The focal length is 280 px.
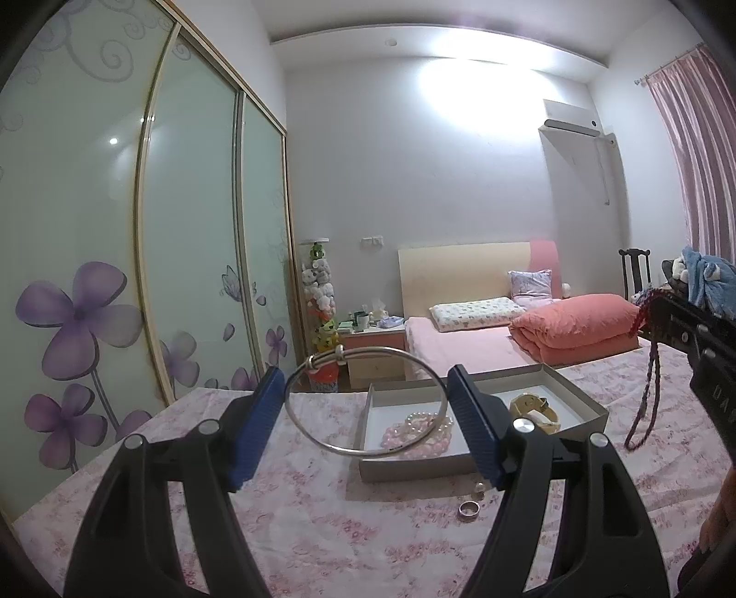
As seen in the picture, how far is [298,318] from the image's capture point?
2.347m

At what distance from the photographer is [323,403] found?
1.571ft

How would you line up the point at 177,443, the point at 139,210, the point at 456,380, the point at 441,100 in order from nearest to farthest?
the point at 177,443 < the point at 456,380 < the point at 139,210 < the point at 441,100

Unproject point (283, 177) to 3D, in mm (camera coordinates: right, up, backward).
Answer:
(-728, 1061, -2220)

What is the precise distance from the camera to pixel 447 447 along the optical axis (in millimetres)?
315

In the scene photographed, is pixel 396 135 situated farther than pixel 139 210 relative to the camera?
Yes

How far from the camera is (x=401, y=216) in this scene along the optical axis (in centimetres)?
228.5

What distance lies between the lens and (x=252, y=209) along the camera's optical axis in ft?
5.413

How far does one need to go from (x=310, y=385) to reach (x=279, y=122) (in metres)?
2.268

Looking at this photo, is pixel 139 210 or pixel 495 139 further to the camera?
pixel 495 139

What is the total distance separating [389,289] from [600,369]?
198.1 cm

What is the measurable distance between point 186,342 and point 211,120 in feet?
3.787

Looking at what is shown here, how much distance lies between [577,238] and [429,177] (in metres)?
1.589

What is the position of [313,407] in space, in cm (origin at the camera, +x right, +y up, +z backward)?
(-9.4, -19.0, -46.7)

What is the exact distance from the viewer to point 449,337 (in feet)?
5.662

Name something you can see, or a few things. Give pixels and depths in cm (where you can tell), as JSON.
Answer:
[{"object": "grey cardboard tray", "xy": [414, 469], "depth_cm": 26.3}, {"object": "pink floral tablecloth", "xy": [322, 520], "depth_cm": 21.5}, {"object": "thin silver bangle", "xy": [368, 400]}]

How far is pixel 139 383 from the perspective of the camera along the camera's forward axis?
0.654m

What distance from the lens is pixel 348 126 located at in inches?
87.17
